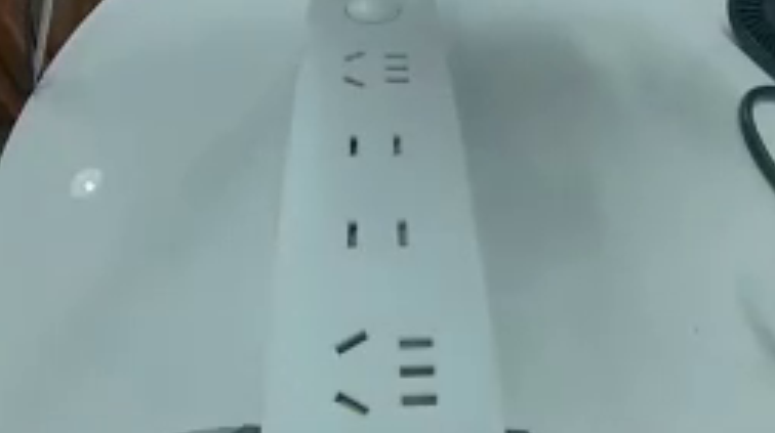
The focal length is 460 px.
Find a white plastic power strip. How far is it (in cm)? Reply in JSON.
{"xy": [379, 428], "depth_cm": 9.5}
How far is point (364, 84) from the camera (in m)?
0.133
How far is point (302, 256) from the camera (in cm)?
11.1
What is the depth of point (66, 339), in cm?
13.5
